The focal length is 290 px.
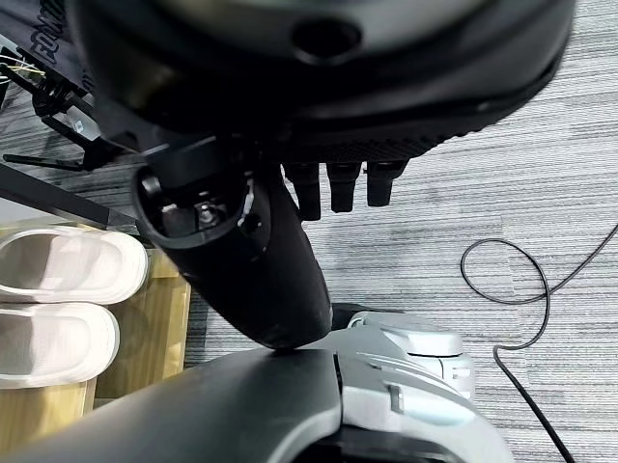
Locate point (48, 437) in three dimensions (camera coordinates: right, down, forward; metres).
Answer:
(-0.058, 0.044, 0.065)

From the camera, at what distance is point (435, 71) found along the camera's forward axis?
4.3cm

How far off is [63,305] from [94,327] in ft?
0.18

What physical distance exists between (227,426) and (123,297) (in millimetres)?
344

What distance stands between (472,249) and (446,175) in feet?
0.50

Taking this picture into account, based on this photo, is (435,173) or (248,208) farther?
(435,173)

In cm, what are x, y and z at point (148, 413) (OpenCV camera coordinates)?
(-4.0, 4.4, 7.5)

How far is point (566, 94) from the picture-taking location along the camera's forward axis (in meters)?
0.54

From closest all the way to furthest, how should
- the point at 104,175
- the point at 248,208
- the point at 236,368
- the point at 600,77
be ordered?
the point at 248,208 < the point at 236,368 < the point at 600,77 < the point at 104,175

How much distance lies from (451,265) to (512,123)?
0.30 m

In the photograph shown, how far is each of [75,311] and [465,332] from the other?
1.866ft

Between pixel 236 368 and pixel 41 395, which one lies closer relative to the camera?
pixel 236 368

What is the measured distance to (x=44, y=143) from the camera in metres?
0.88

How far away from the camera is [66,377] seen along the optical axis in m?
0.33

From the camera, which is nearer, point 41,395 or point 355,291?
point 41,395

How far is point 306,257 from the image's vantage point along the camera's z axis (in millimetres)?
92

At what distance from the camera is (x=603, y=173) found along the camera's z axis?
1.614 ft

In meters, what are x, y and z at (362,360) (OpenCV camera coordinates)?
(0.021, 0.044, 0.109)

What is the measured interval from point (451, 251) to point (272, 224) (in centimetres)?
53.5

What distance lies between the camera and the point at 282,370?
10.1 centimetres

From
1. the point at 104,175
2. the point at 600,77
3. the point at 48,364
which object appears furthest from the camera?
the point at 104,175

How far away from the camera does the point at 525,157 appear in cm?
53.5

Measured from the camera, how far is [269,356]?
0.12 metres
